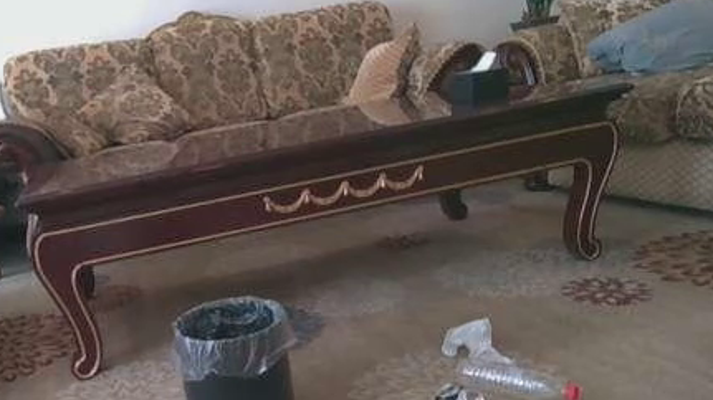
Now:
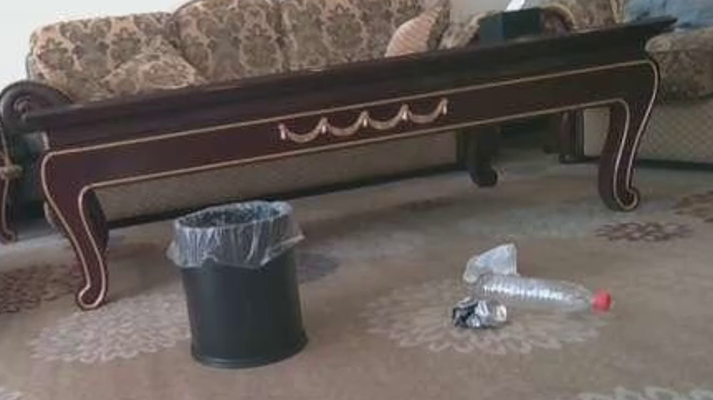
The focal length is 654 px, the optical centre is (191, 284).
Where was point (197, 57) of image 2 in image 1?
[172, 83]
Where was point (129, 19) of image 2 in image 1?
[103, 46]
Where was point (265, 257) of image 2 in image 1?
[262, 366]
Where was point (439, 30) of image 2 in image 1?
[408, 59]
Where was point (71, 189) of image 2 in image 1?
[64, 268]
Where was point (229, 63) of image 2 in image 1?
[203, 89]
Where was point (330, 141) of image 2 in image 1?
[312, 210]
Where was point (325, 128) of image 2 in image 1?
[307, 198]
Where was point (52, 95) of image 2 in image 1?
[31, 136]
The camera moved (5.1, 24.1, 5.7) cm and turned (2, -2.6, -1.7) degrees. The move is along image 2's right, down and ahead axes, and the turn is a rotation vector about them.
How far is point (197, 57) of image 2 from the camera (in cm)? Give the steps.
Match in image 1: (172, 83)
Lens distortion: small
Corrected for the turn = (172, 83) rotated by (-2, 2.6, 1.7) degrees = (207, 108)
Parallax in y = 108 - 57 = 51 px
Pixels from centre = 108 - 284 = -176 px
Depth = (focal length * move down - pixels from centre * move ahead) / parallax = (654 * 24.1 - (-176) * 5.7) / 51 = (15761.4 - (-1003.2)) / 51 = 16764.6 / 51 = 328.7 cm
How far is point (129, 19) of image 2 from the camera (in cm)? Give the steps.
Match in image 1: (103, 46)
Lens distortion: small
Corrected for the turn = (103, 46) rotated by (-2, 2.6, 1.7) degrees = (141, 71)
Parallax in y = 71 - 19 = 52 px
Pixels from centre = 71 - 284 = -213 px
Depth = (focal length * move down - pixels from centre * move ahead) / parallax = (654 * 24.1 - (-213) * 5.7) / 52 = (15761.4 - (-1214.1)) / 52 = 16975.5 / 52 = 326.5 cm
